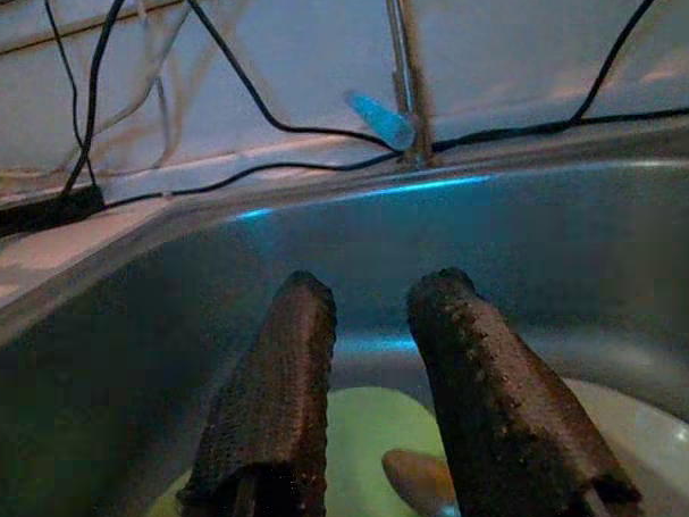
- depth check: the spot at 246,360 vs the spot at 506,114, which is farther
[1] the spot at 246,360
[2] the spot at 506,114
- [2] the spot at 506,114
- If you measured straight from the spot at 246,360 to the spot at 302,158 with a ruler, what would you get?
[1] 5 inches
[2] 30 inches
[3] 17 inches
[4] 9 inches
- [3] 17 inches
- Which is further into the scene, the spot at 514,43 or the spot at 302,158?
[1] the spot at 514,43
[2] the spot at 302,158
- [2] the spot at 302,158
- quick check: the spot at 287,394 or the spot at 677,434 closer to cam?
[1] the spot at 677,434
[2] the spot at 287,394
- [2] the spot at 287,394
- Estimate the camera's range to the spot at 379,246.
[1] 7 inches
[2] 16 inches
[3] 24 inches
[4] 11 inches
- [2] 16 inches
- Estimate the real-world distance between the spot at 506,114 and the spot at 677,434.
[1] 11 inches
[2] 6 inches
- [1] 11 inches
